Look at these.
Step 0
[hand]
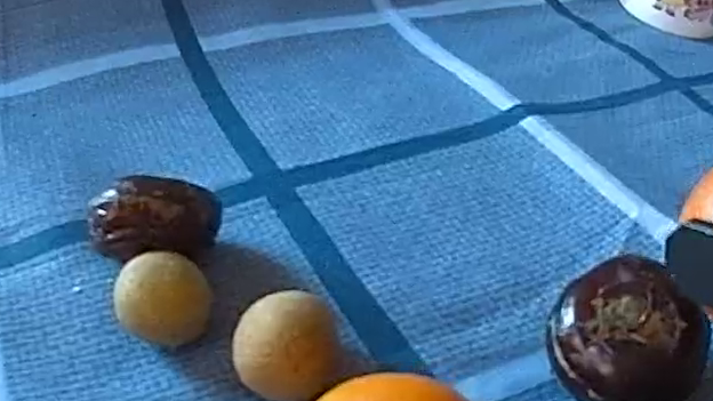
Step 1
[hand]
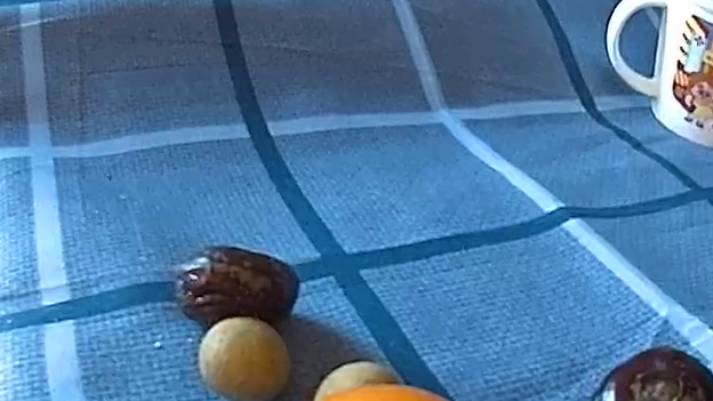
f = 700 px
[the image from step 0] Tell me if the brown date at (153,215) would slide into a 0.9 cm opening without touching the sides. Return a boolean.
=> False
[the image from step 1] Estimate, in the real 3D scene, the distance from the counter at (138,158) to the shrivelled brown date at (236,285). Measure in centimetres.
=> 12.9
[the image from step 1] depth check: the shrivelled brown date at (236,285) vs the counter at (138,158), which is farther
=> counter
